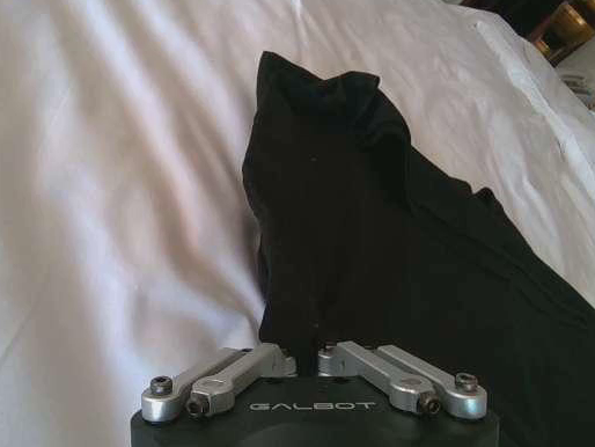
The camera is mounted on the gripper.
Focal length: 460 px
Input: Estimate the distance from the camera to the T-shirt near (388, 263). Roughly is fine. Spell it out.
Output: thirty-five centimetres
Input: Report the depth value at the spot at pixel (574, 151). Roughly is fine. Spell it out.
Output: one hundred eight centimetres
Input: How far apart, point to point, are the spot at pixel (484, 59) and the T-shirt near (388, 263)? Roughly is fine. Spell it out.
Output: ninety-six centimetres
